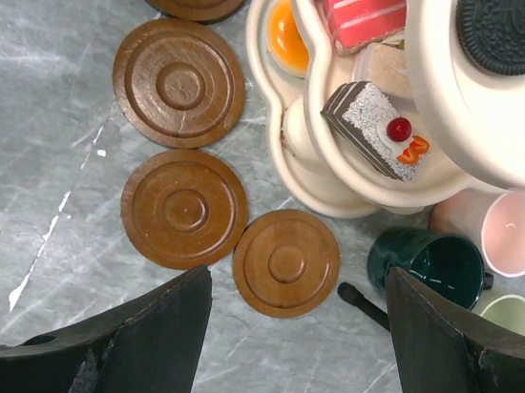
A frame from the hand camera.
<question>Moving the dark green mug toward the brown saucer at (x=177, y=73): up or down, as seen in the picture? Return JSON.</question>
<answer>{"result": "up"}</answer>
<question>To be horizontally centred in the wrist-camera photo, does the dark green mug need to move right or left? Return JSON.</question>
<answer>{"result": "left"}</answer>
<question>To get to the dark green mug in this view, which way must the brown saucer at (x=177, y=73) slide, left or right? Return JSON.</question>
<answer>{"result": "right"}</answer>
